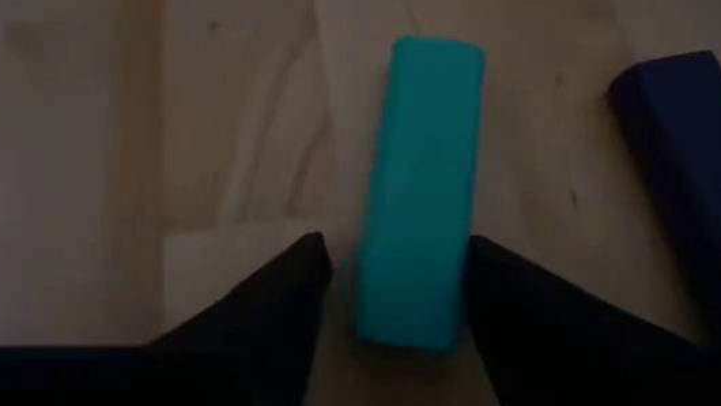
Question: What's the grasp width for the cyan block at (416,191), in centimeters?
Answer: That'd be about 2.0 centimeters.

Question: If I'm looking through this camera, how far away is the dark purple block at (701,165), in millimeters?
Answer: Looks like 97 millimeters.

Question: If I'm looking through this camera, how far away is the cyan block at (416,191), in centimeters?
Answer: 8.8 centimeters from the camera.

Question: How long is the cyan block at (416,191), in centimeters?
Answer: Somewhere around 6.4 centimeters.

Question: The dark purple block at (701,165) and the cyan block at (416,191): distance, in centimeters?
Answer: About 6.6 centimeters.

